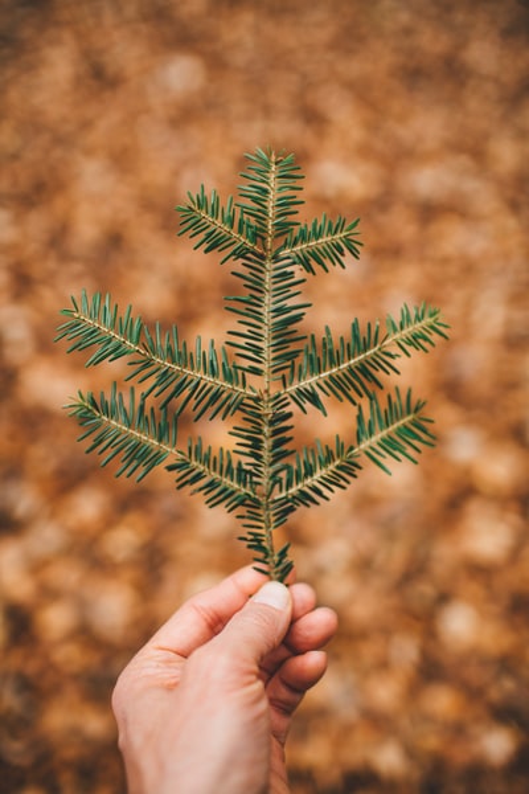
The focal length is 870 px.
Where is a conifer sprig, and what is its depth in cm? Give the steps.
Position in the image: (255, 368)
Endpoints: (255, 563), (299, 170)
Size in the image = sqrt((299 - 255)**2 + (563 - 170)**2) = 395 px
Real size ~ 18.0 cm
Distance from the camera = focal length * real size / size in the image = 870 * 18.0 / 395 = 39.6 cm
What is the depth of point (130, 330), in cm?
39.1
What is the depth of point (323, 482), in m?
0.40
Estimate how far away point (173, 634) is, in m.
0.53
